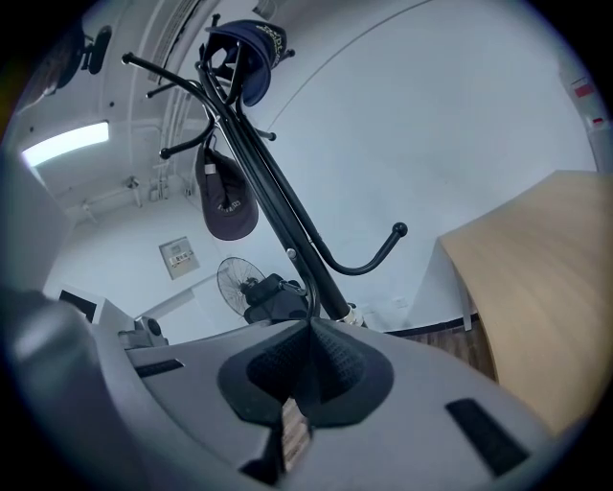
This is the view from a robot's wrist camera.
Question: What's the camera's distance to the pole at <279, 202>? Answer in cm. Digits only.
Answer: 17.8

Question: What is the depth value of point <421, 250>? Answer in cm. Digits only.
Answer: 79.3

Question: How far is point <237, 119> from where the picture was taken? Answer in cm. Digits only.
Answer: 17.6

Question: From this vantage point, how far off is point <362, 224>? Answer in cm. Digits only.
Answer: 96.4

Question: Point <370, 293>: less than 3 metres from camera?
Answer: Yes.

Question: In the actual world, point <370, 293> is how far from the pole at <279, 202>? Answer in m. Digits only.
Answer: 1.178

